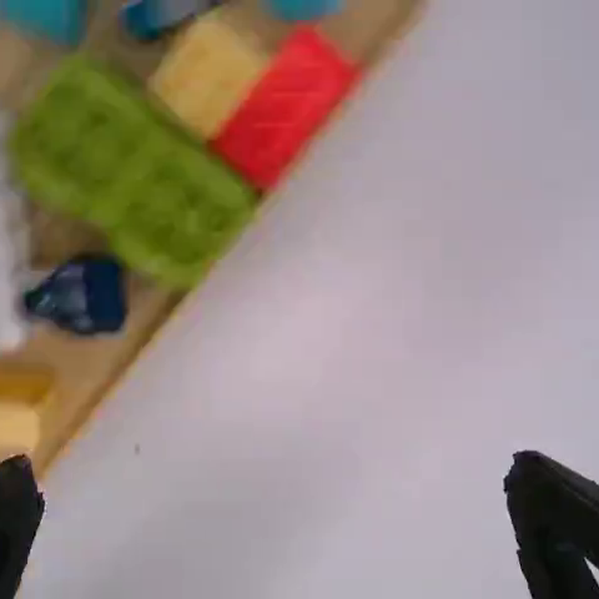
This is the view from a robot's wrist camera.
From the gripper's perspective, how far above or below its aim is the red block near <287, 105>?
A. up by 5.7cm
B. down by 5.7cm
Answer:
A. up by 5.7cm
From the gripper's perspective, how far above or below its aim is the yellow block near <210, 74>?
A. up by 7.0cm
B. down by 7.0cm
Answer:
A. up by 7.0cm
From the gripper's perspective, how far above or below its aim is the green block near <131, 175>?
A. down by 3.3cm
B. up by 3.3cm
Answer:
B. up by 3.3cm
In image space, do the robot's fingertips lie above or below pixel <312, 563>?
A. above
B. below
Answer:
A. above
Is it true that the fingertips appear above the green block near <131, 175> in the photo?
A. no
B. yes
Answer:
A. no
